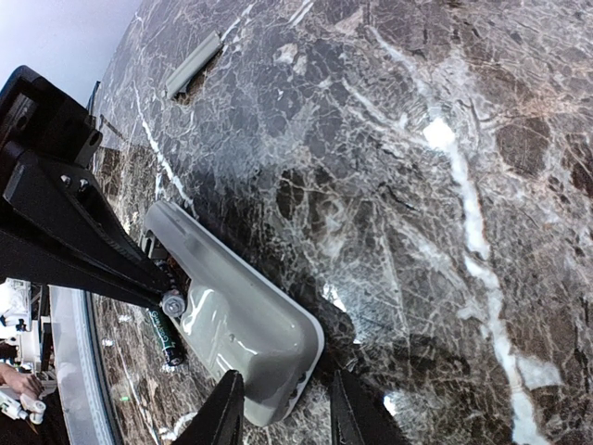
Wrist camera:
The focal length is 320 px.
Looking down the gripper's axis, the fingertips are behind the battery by 0.057 metres.
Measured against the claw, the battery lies left.
